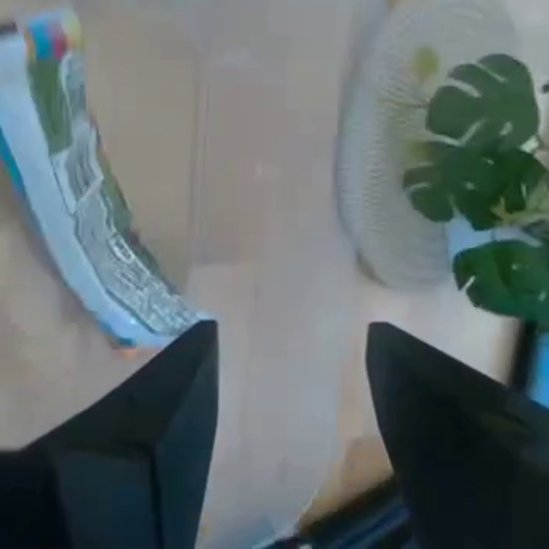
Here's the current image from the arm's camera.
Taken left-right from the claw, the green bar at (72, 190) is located 6.6 centimeters to the left.
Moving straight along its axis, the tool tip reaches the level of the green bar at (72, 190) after 7.3 centimeters.
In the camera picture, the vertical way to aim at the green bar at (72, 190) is up.
